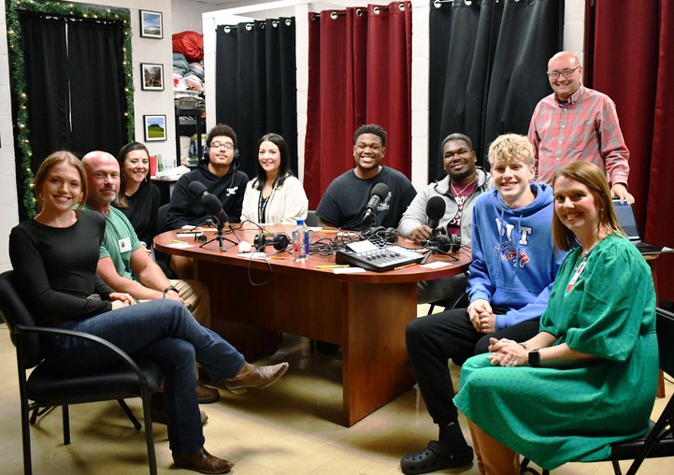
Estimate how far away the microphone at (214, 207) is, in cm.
309.8
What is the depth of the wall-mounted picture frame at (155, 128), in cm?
553.5
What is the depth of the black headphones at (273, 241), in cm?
306.4
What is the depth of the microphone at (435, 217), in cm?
295.5
